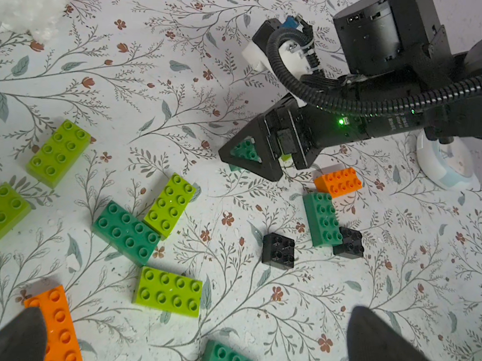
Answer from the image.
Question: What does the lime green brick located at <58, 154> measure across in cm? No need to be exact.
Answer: 3 centimeters.

